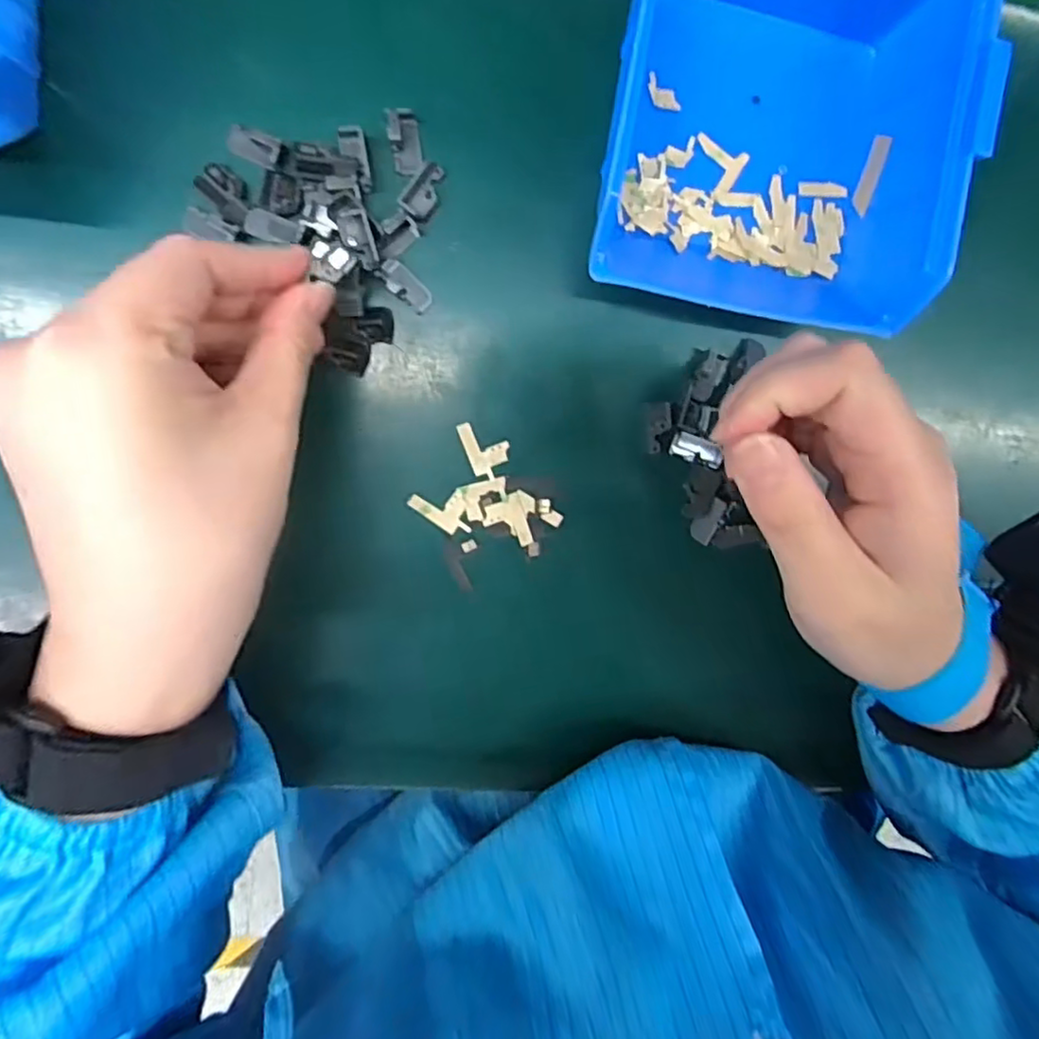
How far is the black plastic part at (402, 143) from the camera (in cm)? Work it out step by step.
Edges: (399, 109), (409, 178)
Physical span ≈ 2.7 cm
Apparent span = sqrt((409 - 399)^2 + (178 - 109)^2) = 70 px
Focal length ≈ 640 px
Depth = focal length * physical span / apparent span = 640 * 2.7 / 70 = 24.7 cm
